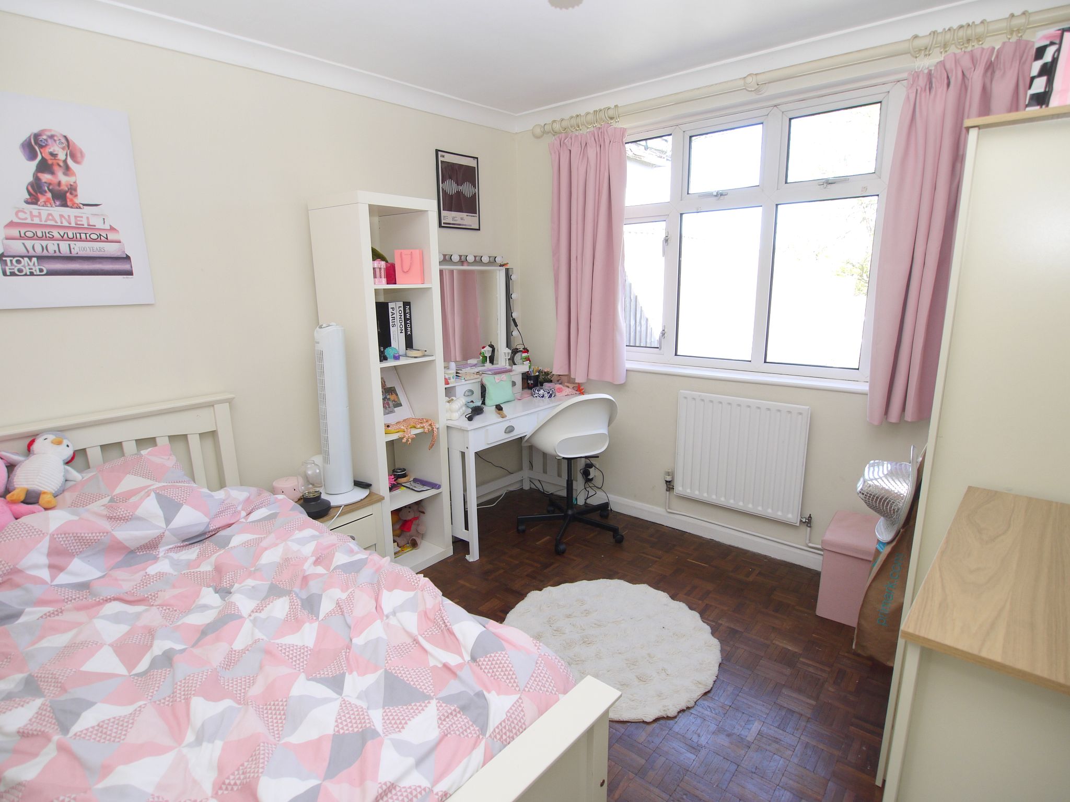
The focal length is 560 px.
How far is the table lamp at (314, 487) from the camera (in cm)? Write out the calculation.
Edge pixels: (305, 460), (320, 519)
Physical span ≈ 26.6 cm
Span in pixels = √((320 - 305)² + (519 - 460)²) = 61 px
Distance = focal length × physical span / span in pixels = 560 × 26.6 / 61 = 244.2 cm
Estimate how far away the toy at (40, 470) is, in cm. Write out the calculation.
Edge pixels: (9, 478), (82, 477)
Physical span ≈ 24.1 cm
Span in pixels = √((82 - 9)² + (478 - 477)²) = 73 px
Distance = focal length × physical span / span in pixels = 560 × 24.1 / 73 = 184.9 cm
